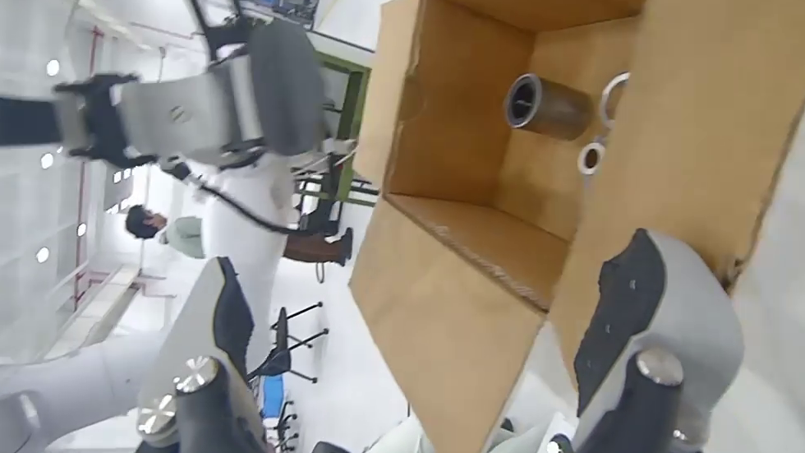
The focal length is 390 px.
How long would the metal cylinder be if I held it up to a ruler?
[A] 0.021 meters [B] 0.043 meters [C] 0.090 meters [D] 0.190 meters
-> C
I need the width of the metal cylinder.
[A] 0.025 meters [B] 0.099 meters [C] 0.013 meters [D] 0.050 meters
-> D
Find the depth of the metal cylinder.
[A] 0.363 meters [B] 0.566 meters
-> A
